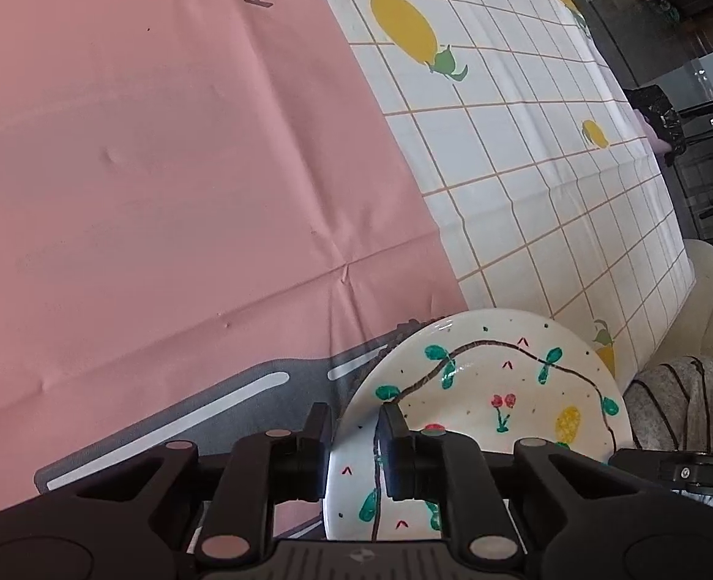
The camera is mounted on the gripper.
Operator: What's the 3D distance pixel (328, 82) to pixel (245, 230) in inches? Spell it out.
Robot: four inches
Operator: Depth-wise, which is further back, pixel (328, 82) or pixel (355, 409)?
Robot: pixel (328, 82)
Operator: What's the distance from my viewpoint to pixel (680, 58) in inches? Spell it out.
Robot: one hundred ten inches
